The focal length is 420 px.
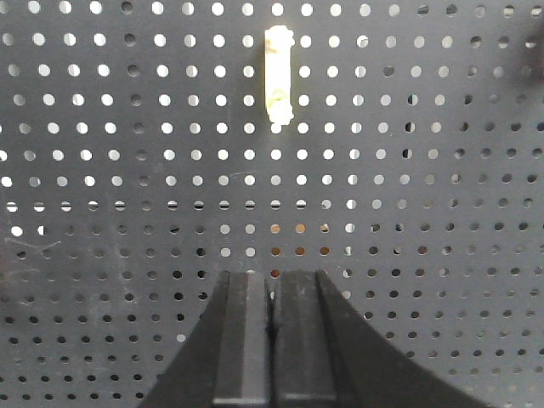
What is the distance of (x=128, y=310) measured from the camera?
28.7cm

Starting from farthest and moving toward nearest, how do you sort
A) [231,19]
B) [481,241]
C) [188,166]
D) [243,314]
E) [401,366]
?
[481,241] > [188,166] > [231,19] > [243,314] > [401,366]

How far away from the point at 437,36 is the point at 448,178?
85 millimetres

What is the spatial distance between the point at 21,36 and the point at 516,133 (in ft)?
0.954

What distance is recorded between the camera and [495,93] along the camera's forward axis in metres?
0.252

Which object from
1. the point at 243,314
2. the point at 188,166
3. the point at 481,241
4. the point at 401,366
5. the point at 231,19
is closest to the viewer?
the point at 401,366

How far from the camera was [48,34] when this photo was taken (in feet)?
0.766

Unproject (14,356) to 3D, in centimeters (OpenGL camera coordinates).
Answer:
(-17.8, -11.4, -29.5)

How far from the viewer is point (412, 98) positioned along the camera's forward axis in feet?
0.823

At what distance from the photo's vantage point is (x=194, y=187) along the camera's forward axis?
26.2cm

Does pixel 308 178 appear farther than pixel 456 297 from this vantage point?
No

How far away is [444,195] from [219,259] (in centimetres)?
14.9

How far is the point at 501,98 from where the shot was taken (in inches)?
9.97

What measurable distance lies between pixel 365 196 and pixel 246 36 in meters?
0.120

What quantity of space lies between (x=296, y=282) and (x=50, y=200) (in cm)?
21.1

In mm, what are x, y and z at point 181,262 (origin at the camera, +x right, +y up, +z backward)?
(-59, -46, -277)

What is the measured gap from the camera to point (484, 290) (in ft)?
0.958

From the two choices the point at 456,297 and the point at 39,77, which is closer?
the point at 39,77

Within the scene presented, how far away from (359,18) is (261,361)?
8.29 inches

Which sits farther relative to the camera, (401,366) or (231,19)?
(231,19)

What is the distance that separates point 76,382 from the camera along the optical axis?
0.304 metres

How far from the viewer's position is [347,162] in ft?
0.855

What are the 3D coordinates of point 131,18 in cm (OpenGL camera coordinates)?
(-7.7, 9.5, -23.3)
